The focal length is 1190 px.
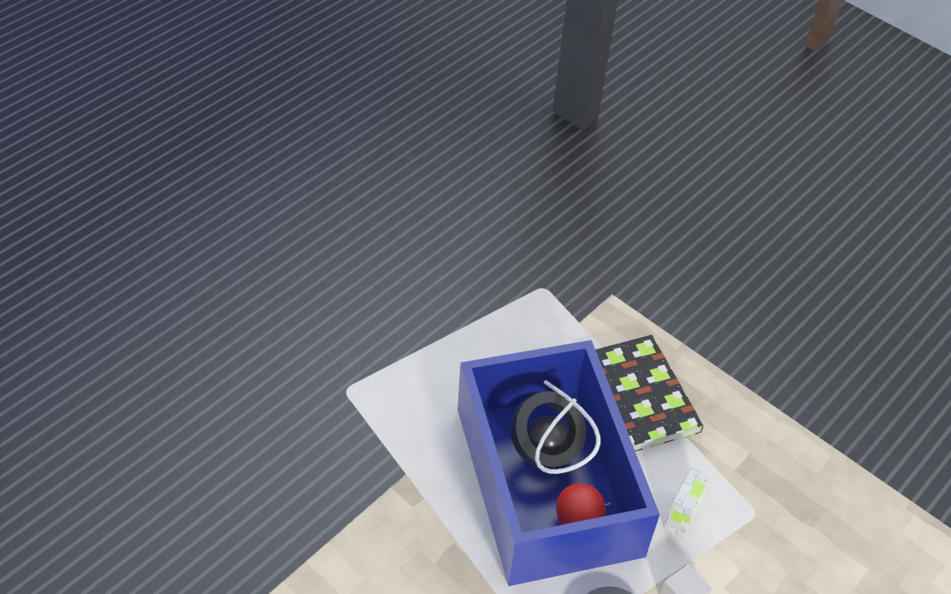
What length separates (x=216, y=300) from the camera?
293.1 cm

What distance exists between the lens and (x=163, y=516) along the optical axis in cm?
254.2

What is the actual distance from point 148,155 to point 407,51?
0.84 m

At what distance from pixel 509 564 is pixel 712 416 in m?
0.43

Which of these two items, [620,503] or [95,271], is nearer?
[620,503]

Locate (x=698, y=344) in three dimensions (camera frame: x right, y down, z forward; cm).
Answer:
(54.5, 11.6, 291.3)

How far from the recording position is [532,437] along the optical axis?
1.72m

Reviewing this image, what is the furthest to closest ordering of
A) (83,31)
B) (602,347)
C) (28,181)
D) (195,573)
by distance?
(83,31) > (28,181) > (195,573) > (602,347)

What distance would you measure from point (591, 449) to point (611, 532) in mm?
213

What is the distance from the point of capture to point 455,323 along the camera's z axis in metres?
2.92

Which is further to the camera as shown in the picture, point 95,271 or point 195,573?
point 95,271

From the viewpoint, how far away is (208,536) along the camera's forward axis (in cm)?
251.6

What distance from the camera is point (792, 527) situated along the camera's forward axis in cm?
171.0

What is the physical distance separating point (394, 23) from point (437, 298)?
1.11 m

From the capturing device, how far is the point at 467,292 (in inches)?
117.51

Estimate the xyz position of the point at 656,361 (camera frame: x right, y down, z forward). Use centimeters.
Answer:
(28.4, 10.2, 186.5)

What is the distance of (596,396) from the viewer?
1.74 metres
